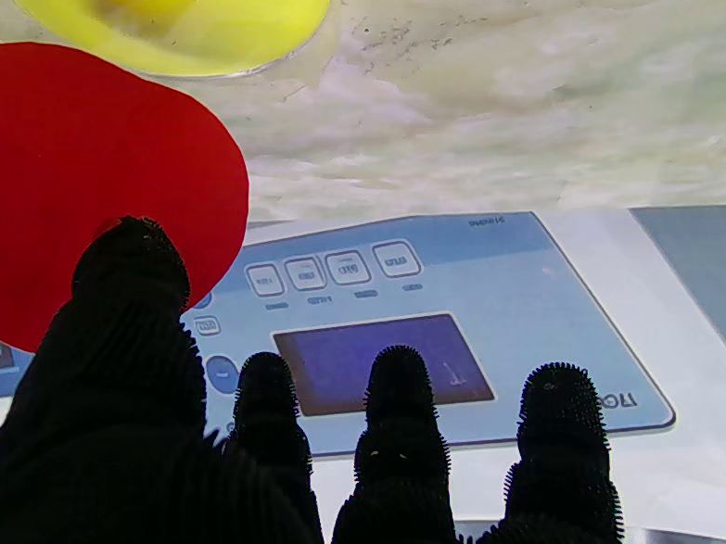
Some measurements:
Q: What's the z-distance of the spot at pixel (653, 146) from the camera?
A: 0.258 m
Q: Say whether the spot at pixel (157, 170) sits closer to the lens than the spot at pixel (692, 406) does.
A: Yes
Q: Depth to the spot at pixel (169, 272), please.
A: 0.088 m
